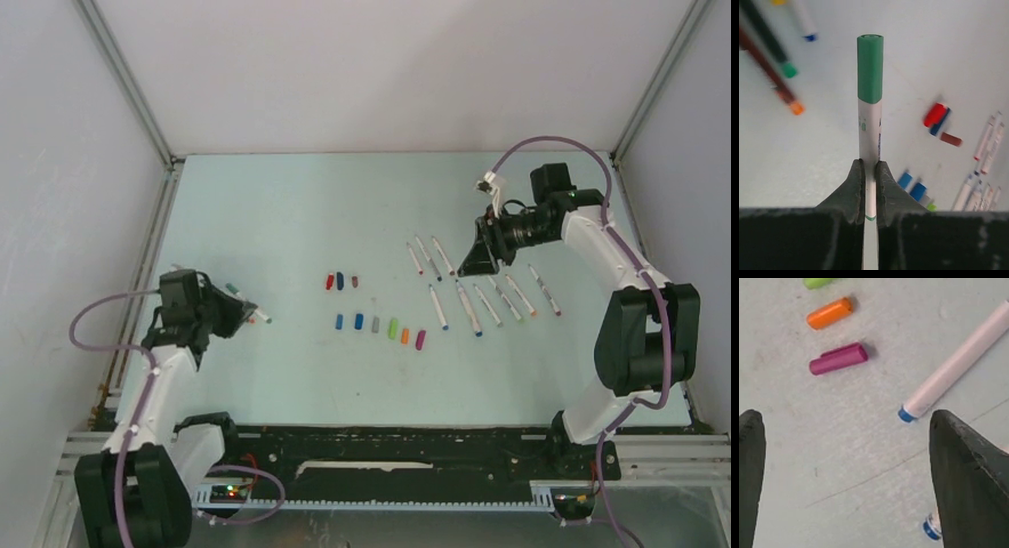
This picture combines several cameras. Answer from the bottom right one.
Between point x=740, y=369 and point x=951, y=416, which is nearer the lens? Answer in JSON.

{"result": "point x=951, y=416"}

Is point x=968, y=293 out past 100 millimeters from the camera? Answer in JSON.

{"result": true}

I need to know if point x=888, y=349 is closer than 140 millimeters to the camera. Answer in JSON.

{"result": false}

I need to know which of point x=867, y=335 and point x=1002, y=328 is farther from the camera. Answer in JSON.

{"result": "point x=867, y=335"}

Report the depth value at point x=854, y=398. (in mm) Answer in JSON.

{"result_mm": 332}

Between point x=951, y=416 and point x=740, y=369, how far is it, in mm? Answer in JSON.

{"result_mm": 275}

